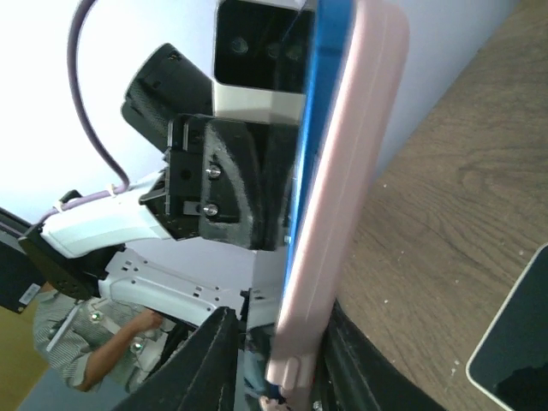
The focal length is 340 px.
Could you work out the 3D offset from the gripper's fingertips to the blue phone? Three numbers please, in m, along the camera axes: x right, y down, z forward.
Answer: (0.011, -0.075, -0.026)
